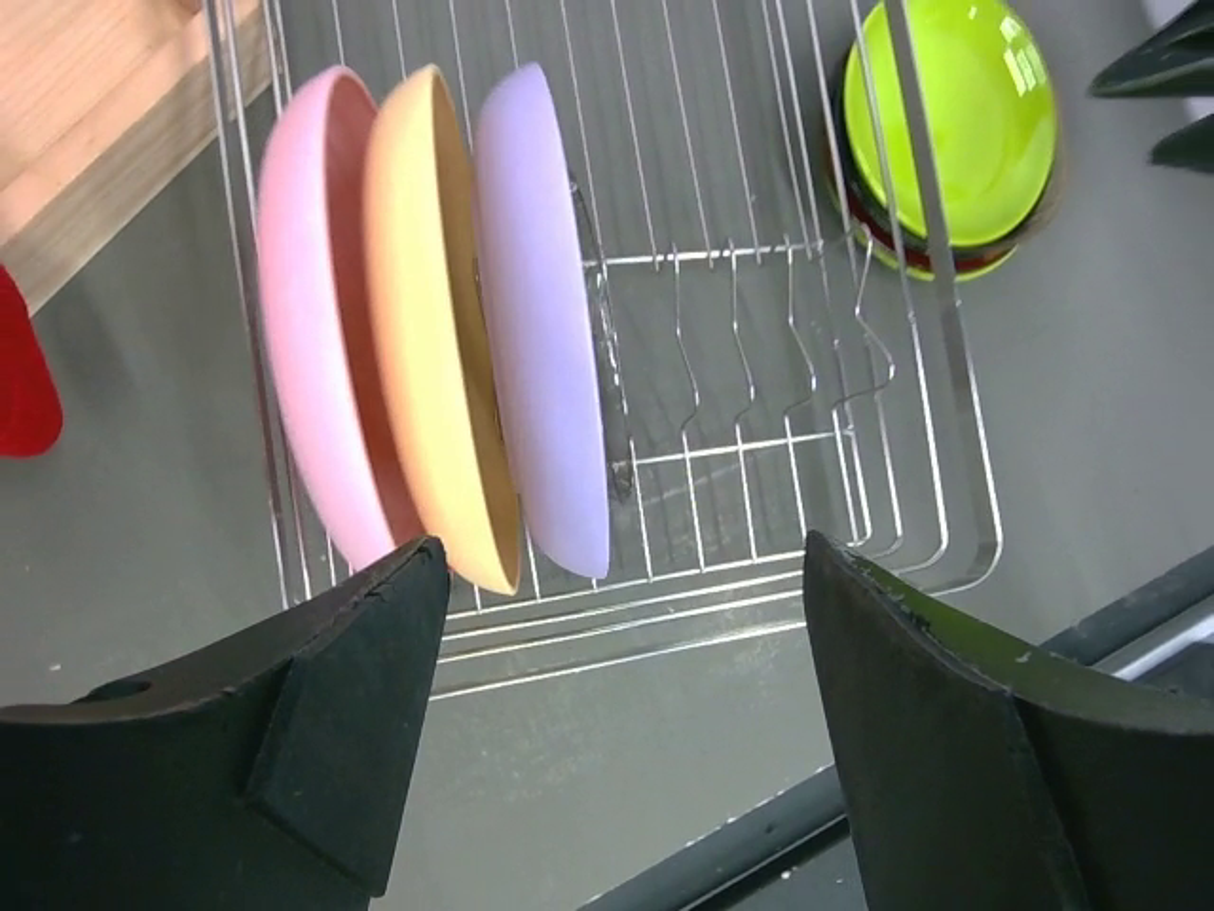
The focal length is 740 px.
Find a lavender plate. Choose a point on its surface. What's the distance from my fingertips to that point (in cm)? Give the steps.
Where the fingertips would meet: pixel (621, 552), depth ~ 14.9 cm
Lavender plate: pixel (533, 285), depth ~ 20.8 cm
Ahead = object depth - fingertip depth = 20.8 - 14.9 = 5.9 cm
Right of the fingertips ~ -2.4 cm
Down from the fingertips ~ -6.7 cm
Total distance = sqrt(ahead**2 + right**2 + down**2) = sqrt(5.9**2 + (-2.4)**2 + (-6.7)**2) = 9.2 cm
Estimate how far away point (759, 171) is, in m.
0.45
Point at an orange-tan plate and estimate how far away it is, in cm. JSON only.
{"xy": [431, 342], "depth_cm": 20.0}
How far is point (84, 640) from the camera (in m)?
0.35
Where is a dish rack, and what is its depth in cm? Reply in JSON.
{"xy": [799, 390], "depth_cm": 44.2}
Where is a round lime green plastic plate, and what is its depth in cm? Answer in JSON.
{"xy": [989, 93], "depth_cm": 44.8}
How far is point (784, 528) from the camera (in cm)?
43.0
